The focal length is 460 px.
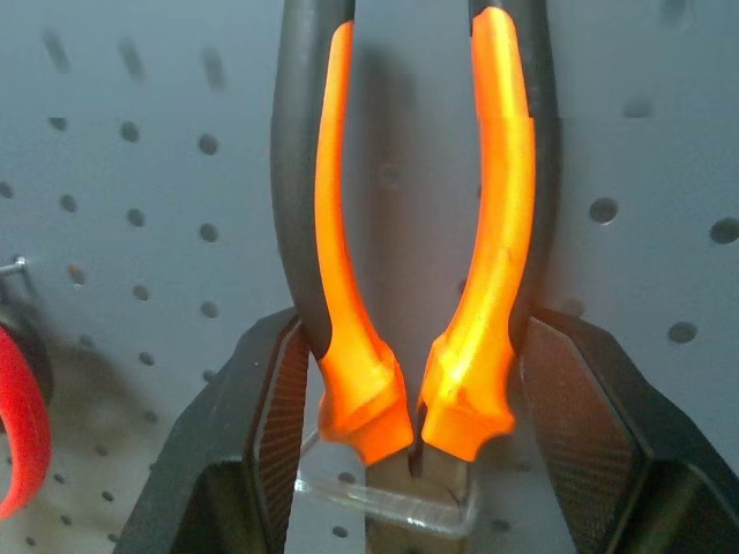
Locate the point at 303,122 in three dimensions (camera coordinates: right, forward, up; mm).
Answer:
(-10, 74, 25)

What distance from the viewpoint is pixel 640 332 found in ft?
0.336

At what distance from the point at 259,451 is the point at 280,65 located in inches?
2.37

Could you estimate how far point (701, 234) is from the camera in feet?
0.303

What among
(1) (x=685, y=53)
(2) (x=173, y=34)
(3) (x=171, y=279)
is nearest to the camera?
(1) (x=685, y=53)

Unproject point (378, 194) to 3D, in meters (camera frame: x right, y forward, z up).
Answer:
(0.003, 0.106, 0.019)

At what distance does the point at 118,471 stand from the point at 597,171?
186mm

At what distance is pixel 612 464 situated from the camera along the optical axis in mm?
64

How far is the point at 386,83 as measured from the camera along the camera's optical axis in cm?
9.6

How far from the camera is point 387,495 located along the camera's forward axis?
101 mm

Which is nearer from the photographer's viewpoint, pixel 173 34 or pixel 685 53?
pixel 685 53

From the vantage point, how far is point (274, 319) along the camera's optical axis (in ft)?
0.286

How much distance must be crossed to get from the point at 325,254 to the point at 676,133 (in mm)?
72

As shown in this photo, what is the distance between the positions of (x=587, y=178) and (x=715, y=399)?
0.062 meters

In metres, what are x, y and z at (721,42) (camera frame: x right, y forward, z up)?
(0.064, 0.081, 0.042)

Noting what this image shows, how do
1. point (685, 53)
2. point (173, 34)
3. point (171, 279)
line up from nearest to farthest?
point (685, 53) → point (173, 34) → point (171, 279)

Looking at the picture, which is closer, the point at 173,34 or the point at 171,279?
the point at 173,34

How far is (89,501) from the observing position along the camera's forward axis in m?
0.183

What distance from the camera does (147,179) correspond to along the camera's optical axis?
117 mm

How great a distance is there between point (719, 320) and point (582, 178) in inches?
1.74

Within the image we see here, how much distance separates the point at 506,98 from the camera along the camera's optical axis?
0.074 meters

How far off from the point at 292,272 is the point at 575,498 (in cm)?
6.0

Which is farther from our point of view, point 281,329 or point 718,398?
point 718,398
